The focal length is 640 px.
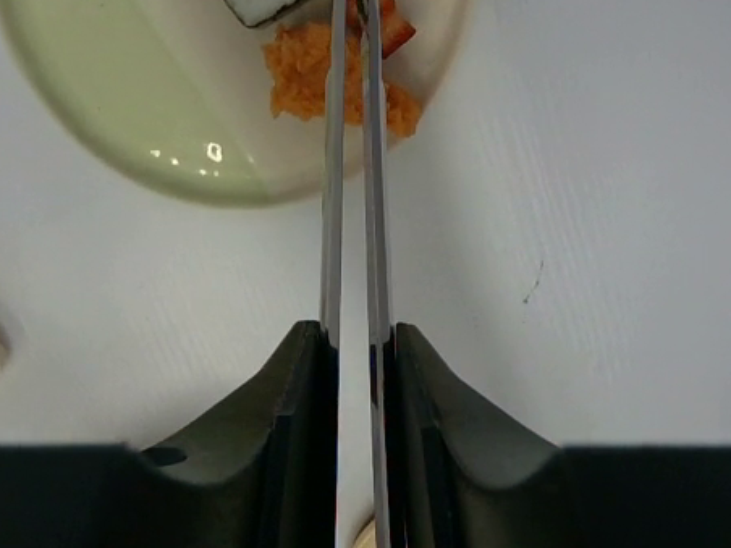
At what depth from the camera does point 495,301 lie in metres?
0.32

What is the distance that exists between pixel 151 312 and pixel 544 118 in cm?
21.7

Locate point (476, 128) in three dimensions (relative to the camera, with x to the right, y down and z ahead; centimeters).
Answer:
(5.2, -6.8, 29.5)

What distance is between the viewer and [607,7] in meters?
0.28

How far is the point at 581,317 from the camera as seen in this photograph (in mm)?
326

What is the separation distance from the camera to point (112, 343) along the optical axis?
0.33 meters

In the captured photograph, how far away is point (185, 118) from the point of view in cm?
28.9

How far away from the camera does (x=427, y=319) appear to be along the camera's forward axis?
32.7 cm

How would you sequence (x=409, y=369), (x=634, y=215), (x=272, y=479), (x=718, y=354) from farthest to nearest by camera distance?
(x=718, y=354) → (x=634, y=215) → (x=409, y=369) → (x=272, y=479)

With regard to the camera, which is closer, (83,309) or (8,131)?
(8,131)

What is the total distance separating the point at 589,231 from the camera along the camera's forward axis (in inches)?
12.27

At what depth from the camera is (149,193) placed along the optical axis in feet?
1.00

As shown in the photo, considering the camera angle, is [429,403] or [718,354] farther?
[718,354]

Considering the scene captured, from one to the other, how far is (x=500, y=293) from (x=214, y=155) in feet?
0.51

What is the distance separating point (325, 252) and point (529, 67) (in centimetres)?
12.8

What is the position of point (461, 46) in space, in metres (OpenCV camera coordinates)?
(0.042, -0.099, 0.270)

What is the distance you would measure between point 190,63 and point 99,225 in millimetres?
93
